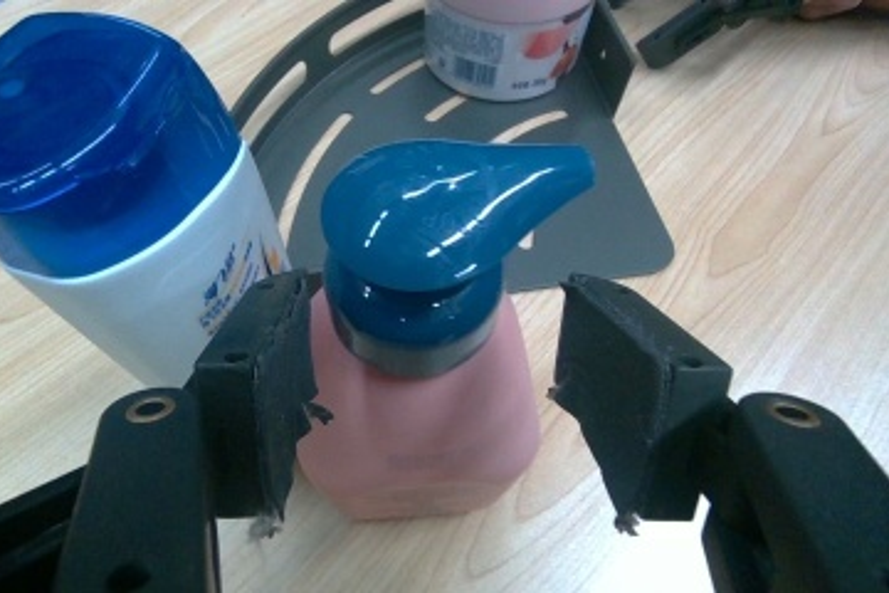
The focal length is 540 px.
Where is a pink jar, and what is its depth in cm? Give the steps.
Position in the image: (505, 43)
Opposite edges: (425, 50), (579, 50)
Apparent size = 579 - 425 = 154 px
Real size ≈ 8.5 cm
Depth = focal length × real size / apparent size = 540 × 8.5 / 154 = 29.8 cm
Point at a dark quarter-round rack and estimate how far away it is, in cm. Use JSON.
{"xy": [591, 216], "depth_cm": 27.0}
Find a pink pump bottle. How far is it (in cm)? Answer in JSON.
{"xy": [421, 413], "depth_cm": 12.2}
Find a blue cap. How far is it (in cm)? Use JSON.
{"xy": [124, 223], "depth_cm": 8.7}
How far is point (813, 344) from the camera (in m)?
0.234
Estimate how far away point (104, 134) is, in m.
0.080
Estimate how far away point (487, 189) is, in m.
0.079
